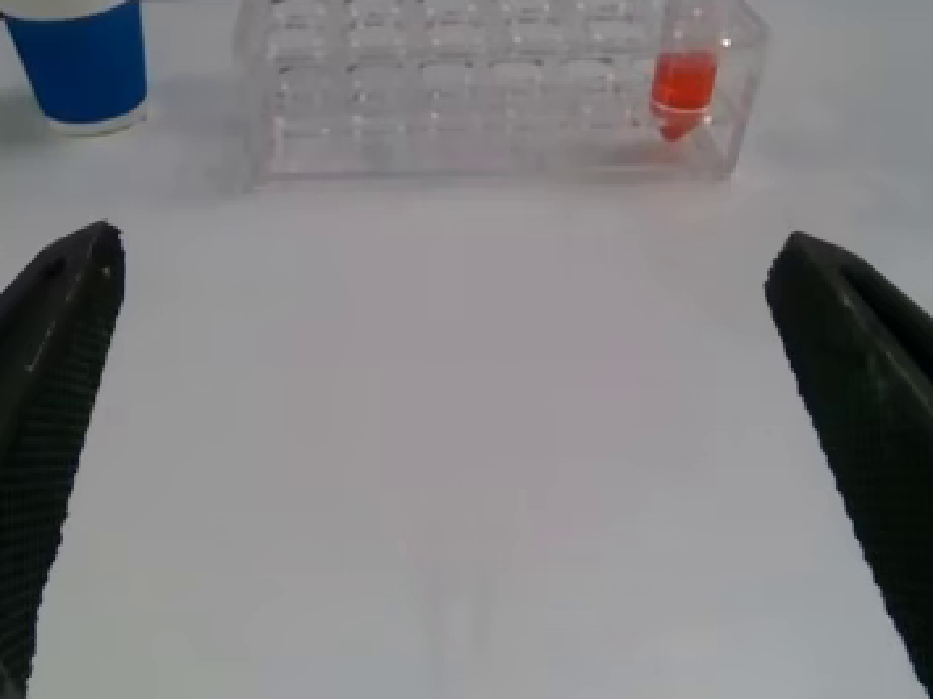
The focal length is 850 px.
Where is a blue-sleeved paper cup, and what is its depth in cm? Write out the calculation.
Pixel: (69, 9)
Endpoints: (11, 36), (139, 28)
Size in the image = sqrt((139 - 11)^2 + (36 - 28)^2) = 128 px
Physical size ≈ 6.3 cm
Distance = focal length * physical size / size in the image = 850 * 6.3 / 128 = 41.8 cm
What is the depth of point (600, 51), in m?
0.38
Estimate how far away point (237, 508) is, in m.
0.28
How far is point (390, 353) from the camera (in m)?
0.33
